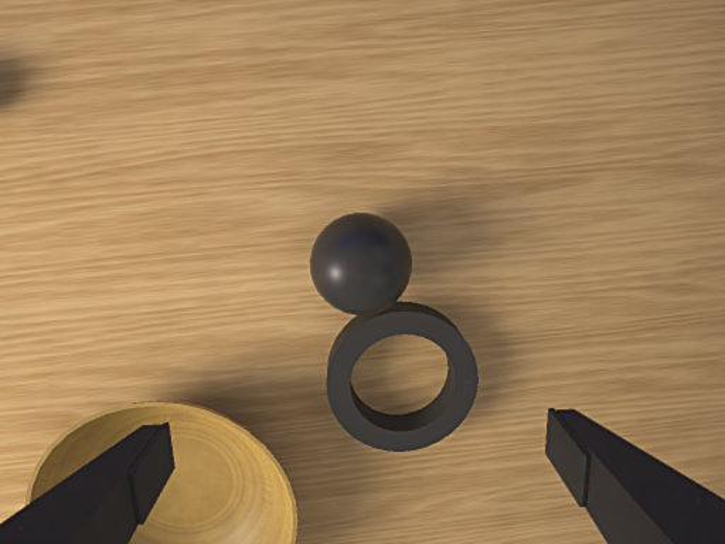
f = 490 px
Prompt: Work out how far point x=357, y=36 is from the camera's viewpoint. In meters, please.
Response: 0.317

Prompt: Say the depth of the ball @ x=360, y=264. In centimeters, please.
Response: 28.5

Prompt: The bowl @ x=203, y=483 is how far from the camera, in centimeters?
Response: 38.3

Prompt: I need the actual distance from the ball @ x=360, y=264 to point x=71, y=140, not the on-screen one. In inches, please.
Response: 8.3

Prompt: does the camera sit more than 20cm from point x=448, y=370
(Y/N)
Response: Y

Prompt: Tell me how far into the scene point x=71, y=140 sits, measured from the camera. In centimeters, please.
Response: 32.2

